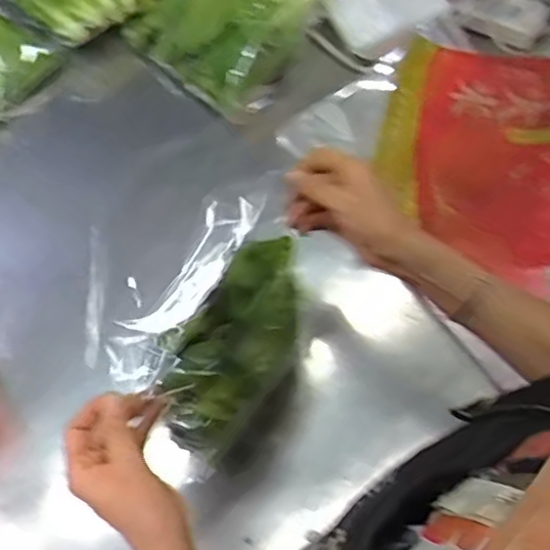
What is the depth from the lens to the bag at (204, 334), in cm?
55.5
